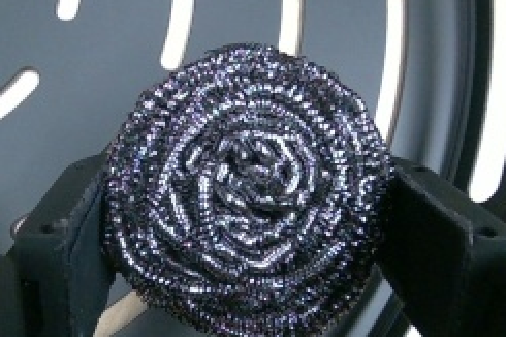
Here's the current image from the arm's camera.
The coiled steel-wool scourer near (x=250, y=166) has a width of 5.4 cm.
